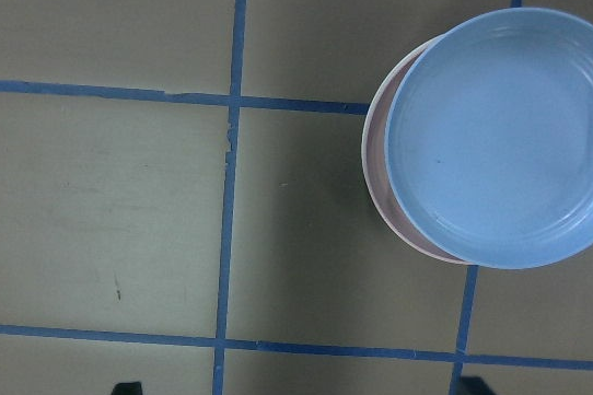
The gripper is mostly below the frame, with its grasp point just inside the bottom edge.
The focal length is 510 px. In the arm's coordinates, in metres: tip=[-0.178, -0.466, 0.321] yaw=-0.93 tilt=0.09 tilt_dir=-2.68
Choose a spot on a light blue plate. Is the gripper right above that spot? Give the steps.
Light blue plate: at (495, 141)
Spot straight below the gripper: (274, 203)
Error right in the image ~ 0.180 m
Error up in the image ~ 0.060 m
Image right, in the arm's axes = (cos(yaw), sin(yaw)) = (cos(-0.93), sin(-0.93)) = (0.598, -0.802)
Image up, in the arm's axes = (-sin(yaw), cos(yaw)) = (0.802, 0.598)
Move = error right * image right + error up * image up = 0.180 * (0.598, -0.802) + 0.060 * (0.802, 0.598) = (0.156, -0.108) m
New position = tip + move = (-0.178, -0.466) + (0.156, -0.108) = (-0.022, -0.574) m
Length of the move = sqrt(0.156**2 + (-0.108)**2) = 0.190 m
Lined up (within 0.02 m)? 0.190 >= 0.02, so no
